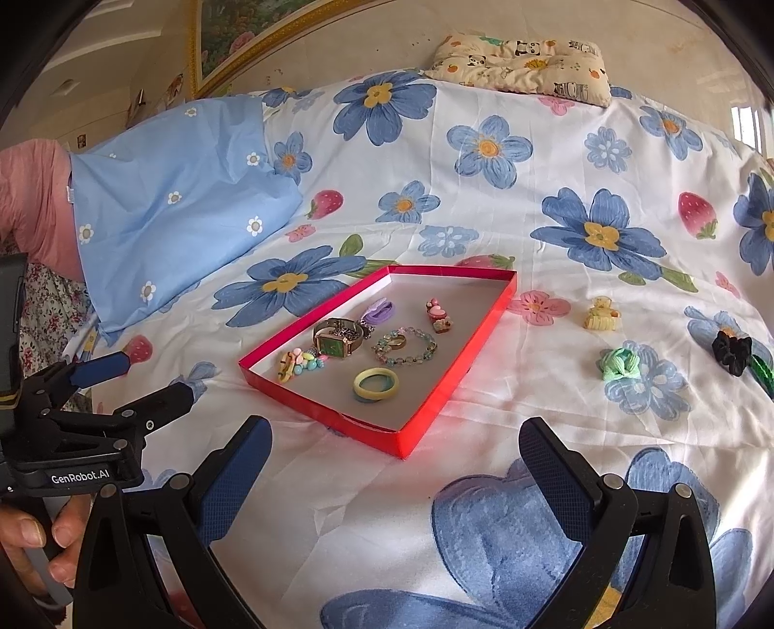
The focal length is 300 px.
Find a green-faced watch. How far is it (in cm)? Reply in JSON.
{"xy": [338, 345], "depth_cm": 30.4}
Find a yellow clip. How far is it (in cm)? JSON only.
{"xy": [601, 315], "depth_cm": 26.5}
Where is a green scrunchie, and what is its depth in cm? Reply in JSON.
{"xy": [621, 363], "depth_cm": 20.8}
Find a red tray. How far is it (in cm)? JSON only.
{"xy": [449, 381], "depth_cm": 21.8}
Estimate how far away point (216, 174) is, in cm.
69.9
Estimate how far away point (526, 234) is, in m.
0.507
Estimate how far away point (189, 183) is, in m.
0.646
